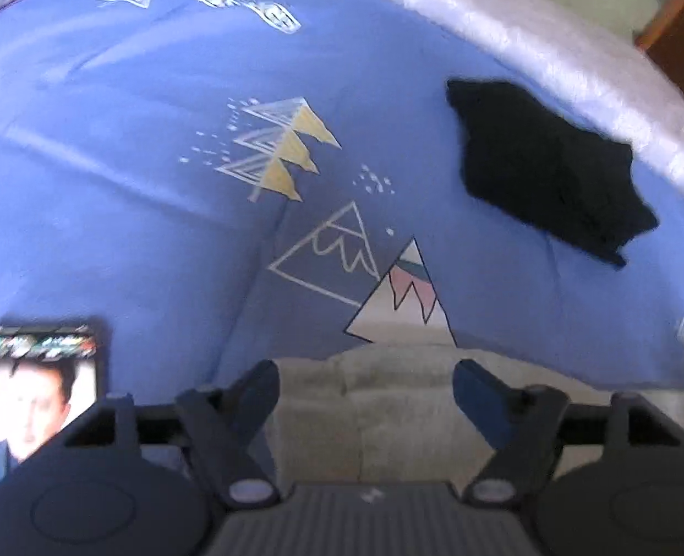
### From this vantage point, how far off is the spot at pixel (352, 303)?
Roughly 264 mm.

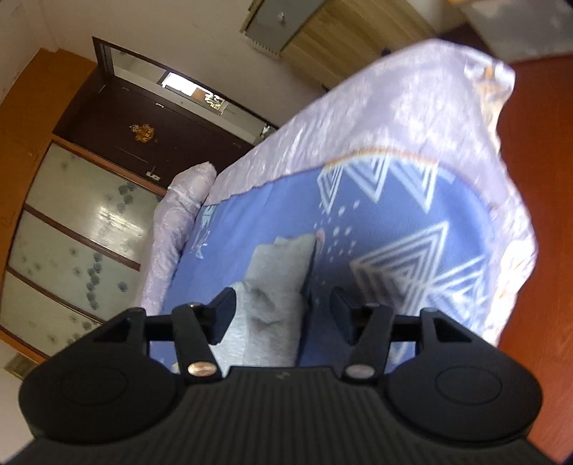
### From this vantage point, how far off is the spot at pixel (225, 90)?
Roughly 2050 mm.

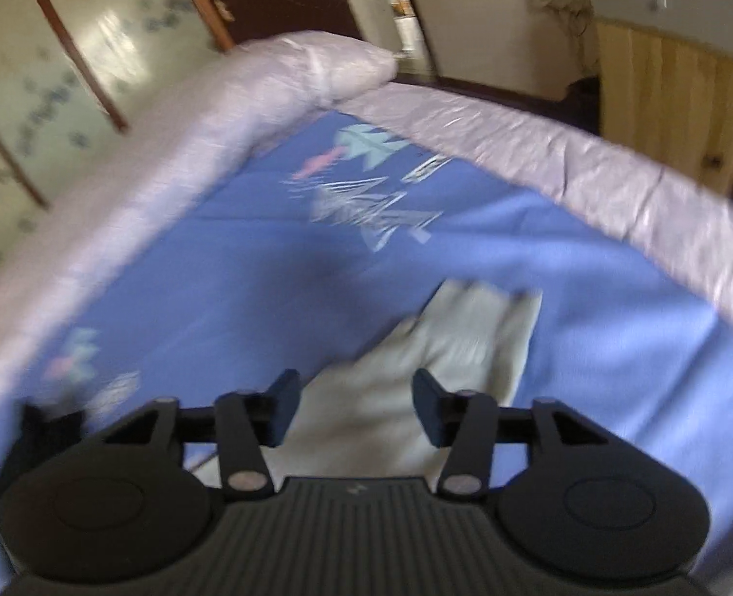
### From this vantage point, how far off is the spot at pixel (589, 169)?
Roughly 313 mm.

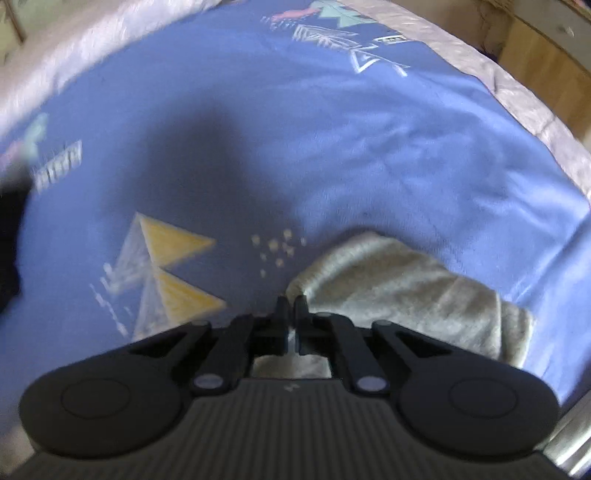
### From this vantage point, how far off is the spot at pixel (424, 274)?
Roughly 150 mm.

